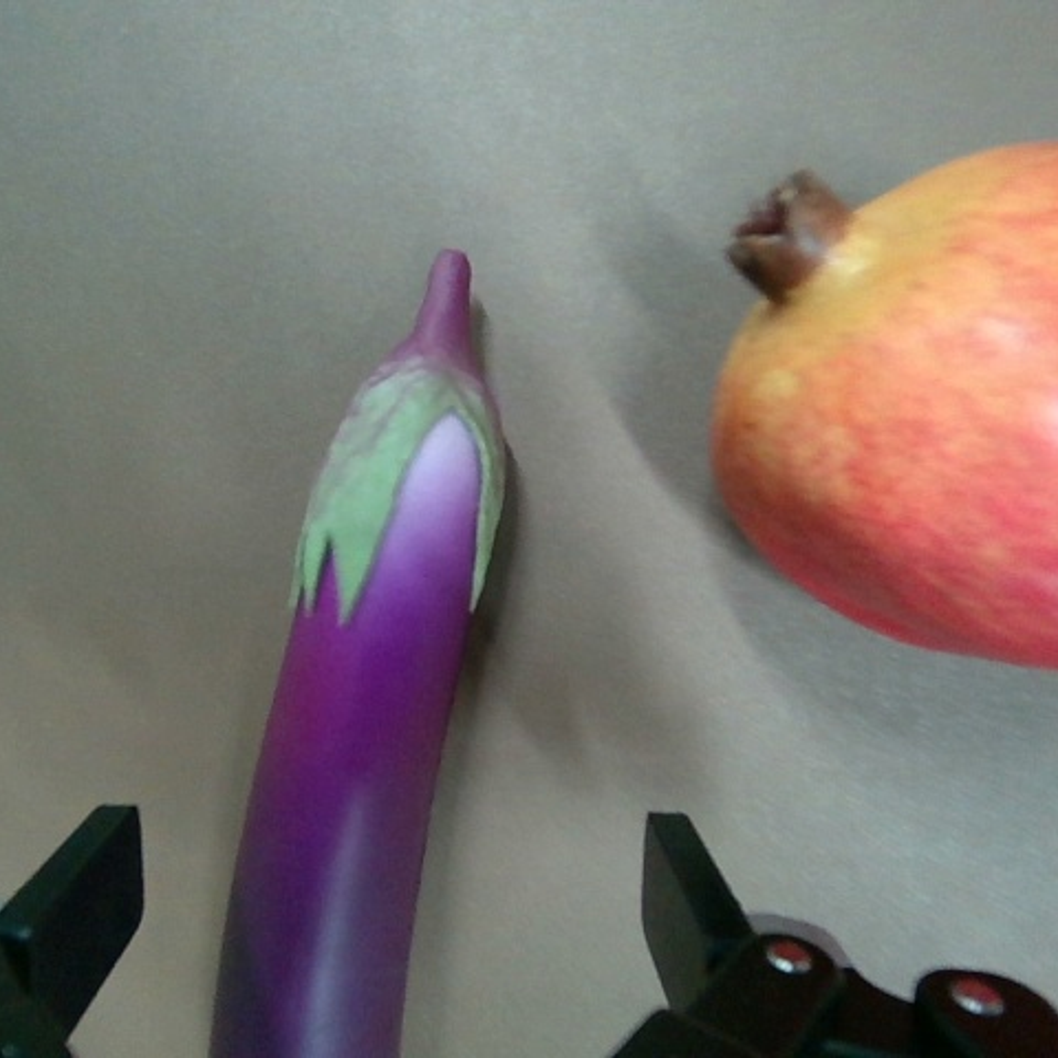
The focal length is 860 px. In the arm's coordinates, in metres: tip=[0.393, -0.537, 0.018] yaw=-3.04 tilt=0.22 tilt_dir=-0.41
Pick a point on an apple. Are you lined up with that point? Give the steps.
Apple: at (948, 408)
Where the gripper would land: (394, 861)
Gap right in the picture ≈ 0.083 m
Gap up in the picture ≈ 0.075 m
Picture right, in the arm's axes = (cos(yaw), sin(yaw)) = (cos(-3.04), sin(-3.04)) = (-0.995, -0.101)
Picture up, in the arm's axes = (-sin(yaw), cos(yaw)) = (0.101, -0.995)
Move = gap right × picture right + gap up × picture up = 0.083 × (-0.995, -0.101) + 0.075 × (0.101, -0.995) = (-0.075, -0.083) m
New position = tip + move = (0.393, -0.537) + (-0.075, -0.083) = (0.318, -0.620) m
Distance to move = √((-0.075)² + (-0.083)²) = 0.112 m
Lined up (within 0.02 m)? 0.112 ≥ 0.02, so no
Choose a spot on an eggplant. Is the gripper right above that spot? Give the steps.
Eggplant: at (364, 728)
Where the gripper would land: (394, 861)
Gap right in the picture ≈ 0.000 m
Gap up in the picture ≈ 0.029 m
Picture right, in the arm's axes = (cos(yaw), sin(yaw)) = (cos(-3.04), sin(-3.04)) = (-0.995, -0.101)
Picture up, in the arm's axes = (-sin(yaw), cos(yaw)) = (0.101, -0.995)
Move = gap right × picture right + gap up × picture up = 0.000 × (-0.995, -0.101) + 0.029 × (0.101, -0.995) = (0.003, -0.029) m
New position = tip + move = (0.393, -0.537) + (0.003, -0.029) = (0.396, -0.566) m
Distance to move = √(0.003² + (-0.029)²) = 0.029 m
Lined up (within 0.02 m)? 0.029 ≥ 0.02, so no
